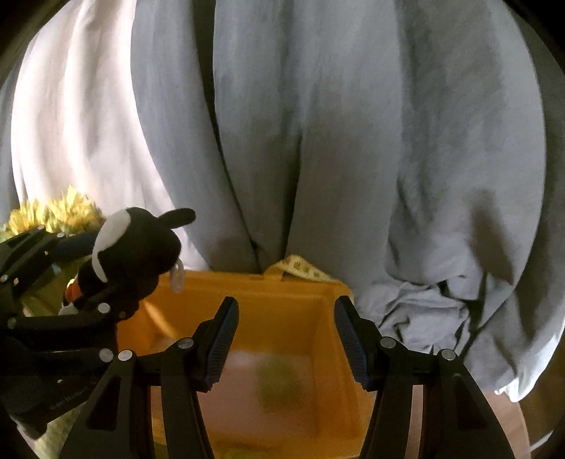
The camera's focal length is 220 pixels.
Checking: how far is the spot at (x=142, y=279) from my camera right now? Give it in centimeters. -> 10.7 centimeters
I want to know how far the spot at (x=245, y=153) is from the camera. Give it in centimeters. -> 20.8 centimeters
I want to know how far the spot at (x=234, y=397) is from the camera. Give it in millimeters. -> 227 millimeters
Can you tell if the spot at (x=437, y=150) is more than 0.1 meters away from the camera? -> Yes
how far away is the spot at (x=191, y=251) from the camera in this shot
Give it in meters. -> 0.364 meters
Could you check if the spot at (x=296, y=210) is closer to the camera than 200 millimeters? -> No
